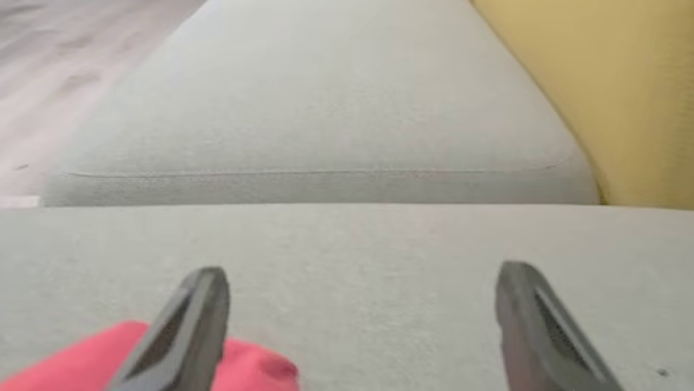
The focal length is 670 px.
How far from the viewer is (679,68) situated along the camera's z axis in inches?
22.32

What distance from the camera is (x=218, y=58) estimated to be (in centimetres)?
84.9

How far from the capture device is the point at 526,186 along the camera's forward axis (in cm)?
62.9

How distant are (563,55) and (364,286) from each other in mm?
584

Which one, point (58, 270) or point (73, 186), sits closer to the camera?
point (58, 270)

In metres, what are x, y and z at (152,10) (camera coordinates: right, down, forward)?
(-0.860, -0.819, 2.997)

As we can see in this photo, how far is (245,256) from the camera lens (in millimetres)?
395

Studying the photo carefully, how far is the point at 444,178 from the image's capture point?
0.623m

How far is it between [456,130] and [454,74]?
0.162 m

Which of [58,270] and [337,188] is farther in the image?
[337,188]

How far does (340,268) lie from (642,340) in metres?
0.164

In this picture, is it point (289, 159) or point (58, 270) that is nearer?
point (58, 270)

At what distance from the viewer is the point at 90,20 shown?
2.816m

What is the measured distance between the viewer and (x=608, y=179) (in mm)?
671

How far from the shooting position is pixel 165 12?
2.935m

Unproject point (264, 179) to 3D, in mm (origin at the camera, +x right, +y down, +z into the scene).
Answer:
(-77, -14, 624)

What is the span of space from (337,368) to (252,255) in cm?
11.8

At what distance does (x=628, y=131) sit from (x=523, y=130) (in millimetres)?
99

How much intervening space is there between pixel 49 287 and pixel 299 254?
141 millimetres

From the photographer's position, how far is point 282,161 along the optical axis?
0.632 m

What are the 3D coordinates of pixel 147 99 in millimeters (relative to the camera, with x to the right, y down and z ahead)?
(-221, -106, 743)
